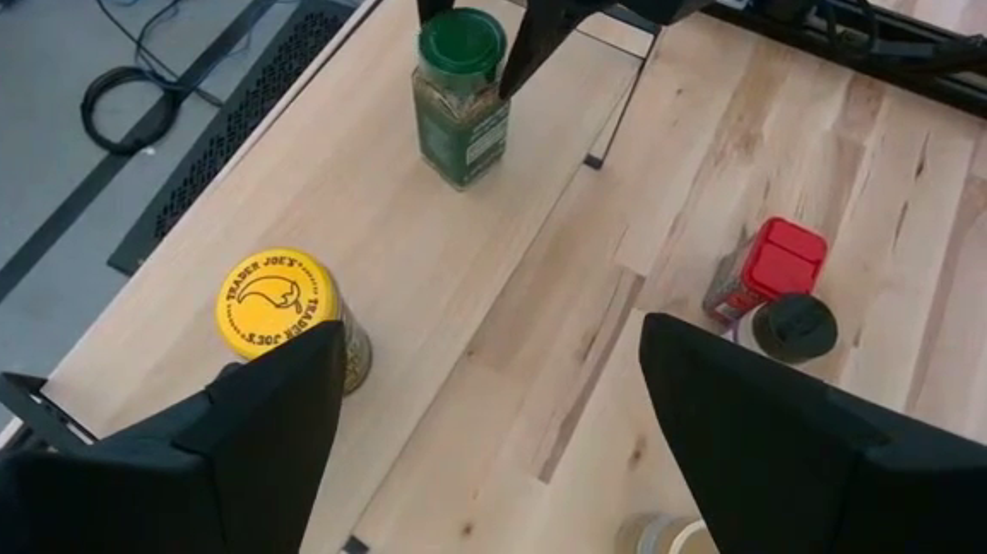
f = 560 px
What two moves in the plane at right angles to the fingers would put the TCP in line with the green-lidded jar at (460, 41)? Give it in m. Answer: It needs 0.002 meters left and 0.059 meters up.
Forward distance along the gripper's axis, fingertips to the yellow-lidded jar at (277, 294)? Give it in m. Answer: That'd be 0.105 meters.
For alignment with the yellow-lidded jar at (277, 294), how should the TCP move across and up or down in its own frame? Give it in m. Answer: The sideways and vertical offset from the gripper's axis to the yellow-lidded jar at (277, 294) is 0.077 meters left and 0.037 meters down.
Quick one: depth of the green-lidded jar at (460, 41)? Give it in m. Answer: The camera is 0.273 meters from the green-lidded jar at (460, 41).
